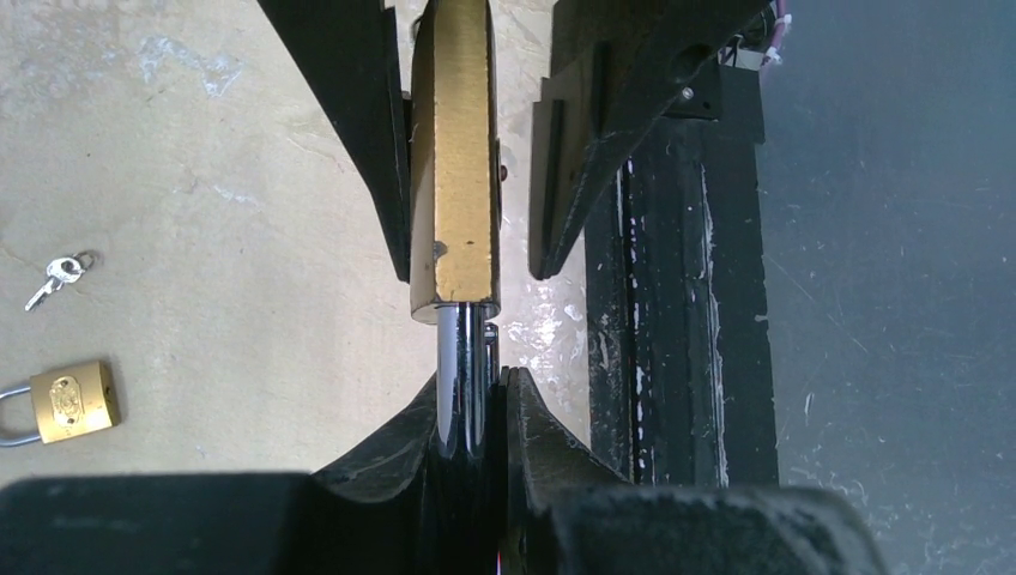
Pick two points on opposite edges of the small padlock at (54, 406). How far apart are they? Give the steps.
Real size ≈ 3.6 cm
Edges: (47, 373), (62, 439)
Apparent size = sqrt((62 - 47)^2 + (439 - 373)^2) = 68 px
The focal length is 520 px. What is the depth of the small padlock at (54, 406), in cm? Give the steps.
Depth = focal length * real size / apparent size = 520 * 3.6 / 68 = 27.5 cm
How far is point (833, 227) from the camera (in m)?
0.431
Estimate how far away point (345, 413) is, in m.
0.314
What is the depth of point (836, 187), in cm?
43.9
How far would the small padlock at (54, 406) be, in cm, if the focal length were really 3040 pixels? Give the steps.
Depth = focal length * real size / apparent size = 3040 * 3.6 / 68 = 160.9 cm
